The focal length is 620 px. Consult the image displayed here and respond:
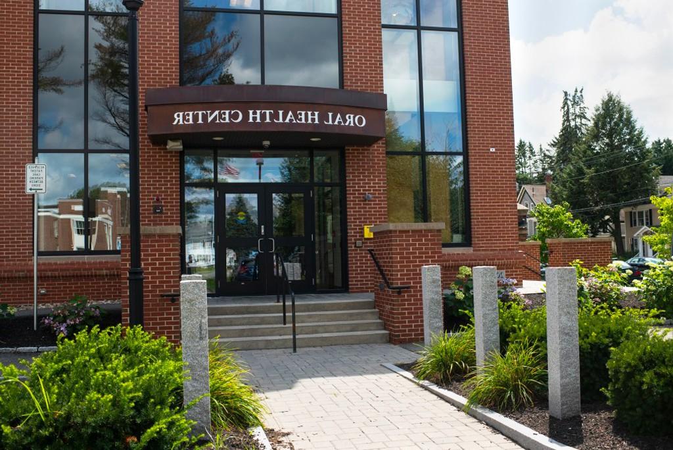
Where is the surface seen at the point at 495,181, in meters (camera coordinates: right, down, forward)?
(3.63, -0.99, 14.15)

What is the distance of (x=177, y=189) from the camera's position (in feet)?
41.1

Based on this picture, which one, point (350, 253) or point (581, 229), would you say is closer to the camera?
point (350, 253)

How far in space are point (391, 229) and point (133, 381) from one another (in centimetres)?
662

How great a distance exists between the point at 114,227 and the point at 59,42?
13.0ft

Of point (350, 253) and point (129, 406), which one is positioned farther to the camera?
point (350, 253)

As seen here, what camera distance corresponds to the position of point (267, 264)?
12789mm

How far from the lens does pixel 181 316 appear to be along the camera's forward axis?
17.1 feet

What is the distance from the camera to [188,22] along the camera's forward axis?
1295cm

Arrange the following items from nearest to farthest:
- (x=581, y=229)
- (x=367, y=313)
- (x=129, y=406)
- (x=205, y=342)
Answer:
(x=129, y=406) < (x=205, y=342) < (x=367, y=313) < (x=581, y=229)

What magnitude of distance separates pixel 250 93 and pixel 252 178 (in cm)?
222

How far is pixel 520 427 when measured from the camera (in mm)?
5477

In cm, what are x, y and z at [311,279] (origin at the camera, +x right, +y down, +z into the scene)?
(-53, 115, 1314)

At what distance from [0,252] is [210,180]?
4265mm

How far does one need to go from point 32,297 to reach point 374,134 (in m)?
7.36

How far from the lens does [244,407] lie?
18.8ft

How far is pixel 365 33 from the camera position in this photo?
1359 centimetres

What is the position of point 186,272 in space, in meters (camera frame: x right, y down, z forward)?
(-3.04, 0.95, 12.61)

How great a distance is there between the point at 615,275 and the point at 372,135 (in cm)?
547

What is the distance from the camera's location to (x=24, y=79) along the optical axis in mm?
12430

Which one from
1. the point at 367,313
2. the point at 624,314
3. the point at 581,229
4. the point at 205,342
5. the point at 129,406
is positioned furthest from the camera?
the point at 581,229

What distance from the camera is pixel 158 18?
12.7 metres

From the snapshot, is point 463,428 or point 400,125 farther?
point 400,125
